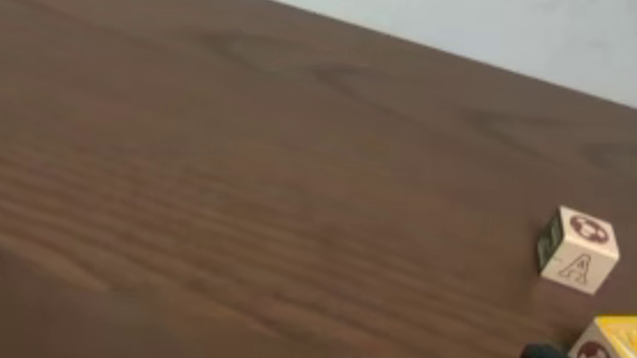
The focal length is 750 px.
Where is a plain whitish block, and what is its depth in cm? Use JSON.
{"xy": [578, 239], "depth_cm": 38.9}
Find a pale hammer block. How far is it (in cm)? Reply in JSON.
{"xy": [619, 349], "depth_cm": 32.4}
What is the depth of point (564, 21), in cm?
59.5
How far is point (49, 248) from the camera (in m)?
0.33
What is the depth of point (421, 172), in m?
0.46
